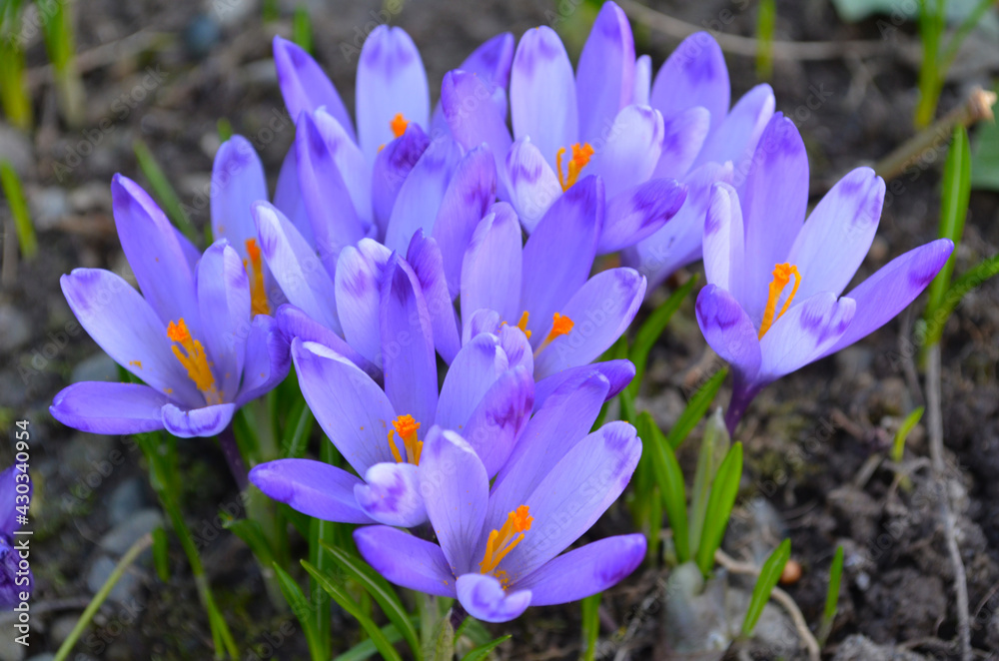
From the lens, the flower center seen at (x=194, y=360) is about 0.22m away.
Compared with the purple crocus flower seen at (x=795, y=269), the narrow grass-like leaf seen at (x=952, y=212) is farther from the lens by 0.04m.
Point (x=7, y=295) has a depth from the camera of 0.31m.
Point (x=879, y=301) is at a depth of 0.21m.
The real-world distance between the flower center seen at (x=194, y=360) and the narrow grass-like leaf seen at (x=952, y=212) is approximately 0.14m.
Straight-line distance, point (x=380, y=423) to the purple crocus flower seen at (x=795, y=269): 0.07m.
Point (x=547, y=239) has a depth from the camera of 0.22m.
